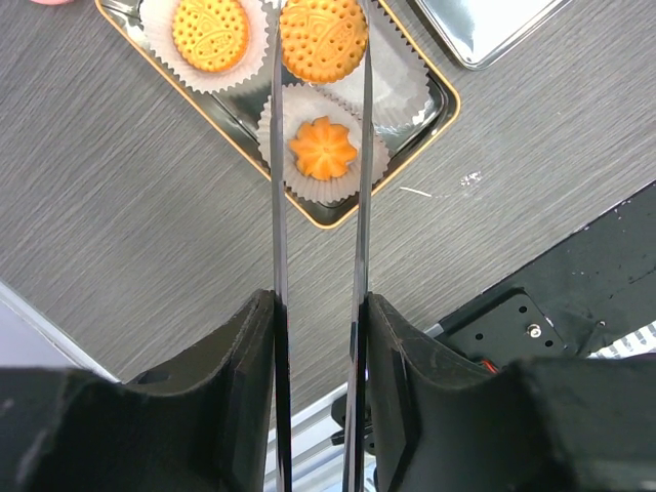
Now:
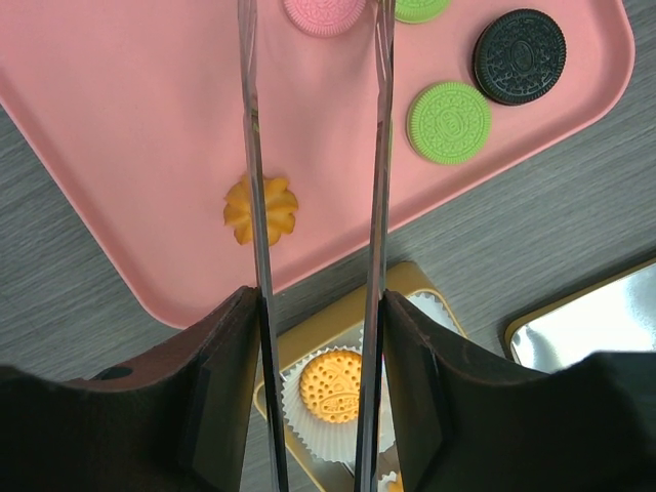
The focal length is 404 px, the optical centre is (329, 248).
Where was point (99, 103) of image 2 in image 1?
out of view
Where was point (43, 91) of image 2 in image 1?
out of view
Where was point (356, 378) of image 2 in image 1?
[225, 13]
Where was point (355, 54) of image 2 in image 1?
out of view
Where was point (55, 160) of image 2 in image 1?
out of view
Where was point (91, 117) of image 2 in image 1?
out of view
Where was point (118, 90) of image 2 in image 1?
out of view
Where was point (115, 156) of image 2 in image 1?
out of view
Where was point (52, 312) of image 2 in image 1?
out of view
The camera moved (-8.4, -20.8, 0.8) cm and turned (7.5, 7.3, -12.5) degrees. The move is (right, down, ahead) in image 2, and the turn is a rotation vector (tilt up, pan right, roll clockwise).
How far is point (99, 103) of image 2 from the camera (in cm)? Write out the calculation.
In image 1: out of view, so can't triangulate
Estimated depth ~ 22.2 cm
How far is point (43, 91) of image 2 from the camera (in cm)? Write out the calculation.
In image 1: out of view, so can't triangulate
Estimated depth ~ 22.1 cm
